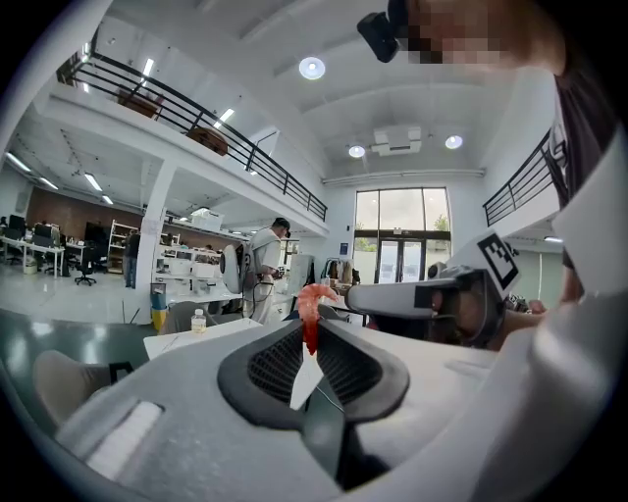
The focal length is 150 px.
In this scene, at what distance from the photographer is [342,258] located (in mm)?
5565

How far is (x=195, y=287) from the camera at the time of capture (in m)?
2.291

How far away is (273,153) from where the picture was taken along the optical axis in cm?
362.0

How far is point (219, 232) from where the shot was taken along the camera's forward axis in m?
2.357

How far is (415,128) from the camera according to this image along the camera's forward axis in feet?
10.026

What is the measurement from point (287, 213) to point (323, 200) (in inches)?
112.44

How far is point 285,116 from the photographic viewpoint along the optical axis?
344.3cm

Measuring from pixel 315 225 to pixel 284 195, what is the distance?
6.102 ft

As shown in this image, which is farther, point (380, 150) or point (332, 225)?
point (332, 225)

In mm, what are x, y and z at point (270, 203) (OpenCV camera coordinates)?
(-946, -1066, 3276)

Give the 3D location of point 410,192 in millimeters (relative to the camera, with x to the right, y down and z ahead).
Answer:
(3908, -2243, 4991)

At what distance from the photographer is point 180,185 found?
2.519m

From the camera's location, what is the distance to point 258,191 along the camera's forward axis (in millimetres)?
2936

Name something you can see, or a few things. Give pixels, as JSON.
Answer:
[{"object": "shrimp", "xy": [311, 313]}]

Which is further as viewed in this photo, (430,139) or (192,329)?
(430,139)

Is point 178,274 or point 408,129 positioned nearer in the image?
point 178,274

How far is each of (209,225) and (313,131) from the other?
459.2 cm

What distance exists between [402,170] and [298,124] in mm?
4056
